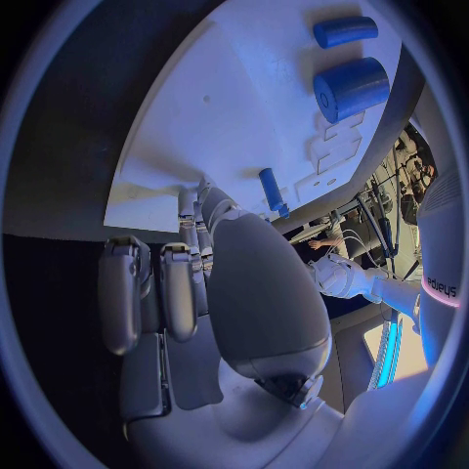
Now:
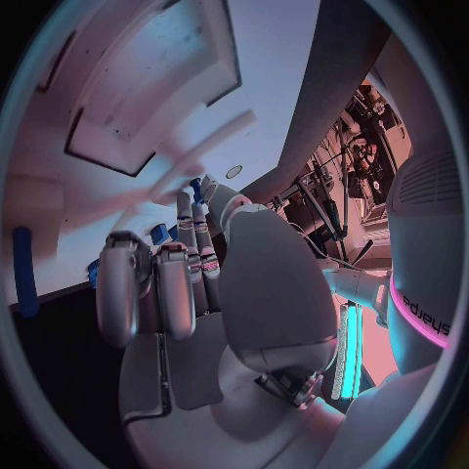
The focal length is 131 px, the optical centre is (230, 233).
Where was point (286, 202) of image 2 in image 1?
[342, 218]
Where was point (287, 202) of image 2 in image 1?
[343, 218]
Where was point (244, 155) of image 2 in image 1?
[338, 174]
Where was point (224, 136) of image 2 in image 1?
[337, 165]
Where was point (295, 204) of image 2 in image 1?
[352, 221]
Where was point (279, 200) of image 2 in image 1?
[337, 215]
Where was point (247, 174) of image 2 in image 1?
[333, 185]
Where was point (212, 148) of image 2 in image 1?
[331, 169]
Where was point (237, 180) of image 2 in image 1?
[328, 188]
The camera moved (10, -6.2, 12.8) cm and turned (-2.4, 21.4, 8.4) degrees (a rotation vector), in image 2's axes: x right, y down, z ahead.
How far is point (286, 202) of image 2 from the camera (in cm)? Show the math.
In image 1: (342, 218)
Lens distortion: too large to triangulate
Depth ≈ 145.8 cm
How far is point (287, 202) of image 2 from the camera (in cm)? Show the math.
In image 1: (343, 218)
Lens distortion: too large to triangulate
Depth ≈ 145.7 cm
